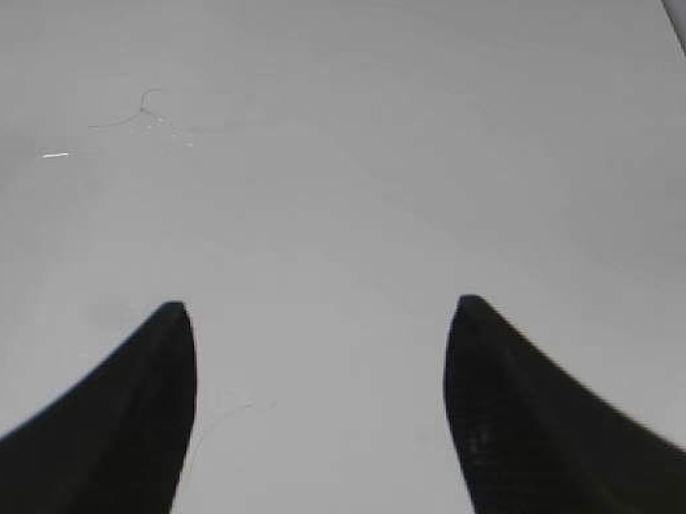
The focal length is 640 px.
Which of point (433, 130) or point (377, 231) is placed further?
point (433, 130)

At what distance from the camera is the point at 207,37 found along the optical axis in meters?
0.485

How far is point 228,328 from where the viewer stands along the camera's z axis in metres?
0.348

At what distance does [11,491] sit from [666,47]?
571 mm

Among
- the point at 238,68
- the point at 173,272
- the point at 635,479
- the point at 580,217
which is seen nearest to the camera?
the point at 635,479

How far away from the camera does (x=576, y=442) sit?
0.077 meters

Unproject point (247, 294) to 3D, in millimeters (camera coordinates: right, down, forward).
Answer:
(-54, 21, 361)

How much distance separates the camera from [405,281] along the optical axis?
1.226 feet

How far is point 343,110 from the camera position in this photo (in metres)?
0.450

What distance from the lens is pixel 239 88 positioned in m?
0.455

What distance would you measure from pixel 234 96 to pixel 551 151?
0.736ft

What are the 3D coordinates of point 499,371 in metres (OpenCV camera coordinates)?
(0.022, 0.016, 0.095)

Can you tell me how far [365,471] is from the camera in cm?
31.2

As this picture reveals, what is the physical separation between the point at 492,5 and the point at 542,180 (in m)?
0.193

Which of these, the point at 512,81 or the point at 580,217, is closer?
the point at 580,217

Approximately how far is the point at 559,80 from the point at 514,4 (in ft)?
0.317

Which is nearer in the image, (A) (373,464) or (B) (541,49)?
(A) (373,464)

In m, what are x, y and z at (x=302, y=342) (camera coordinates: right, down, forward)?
(-0.022, 0.046, 0.346)

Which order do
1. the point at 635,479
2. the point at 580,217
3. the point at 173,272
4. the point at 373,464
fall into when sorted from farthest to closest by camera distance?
1. the point at 580,217
2. the point at 173,272
3. the point at 373,464
4. the point at 635,479

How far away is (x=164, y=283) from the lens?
1.182ft

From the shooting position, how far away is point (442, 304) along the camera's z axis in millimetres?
367

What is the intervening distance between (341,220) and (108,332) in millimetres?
147

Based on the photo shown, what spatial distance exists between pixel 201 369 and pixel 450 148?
221mm
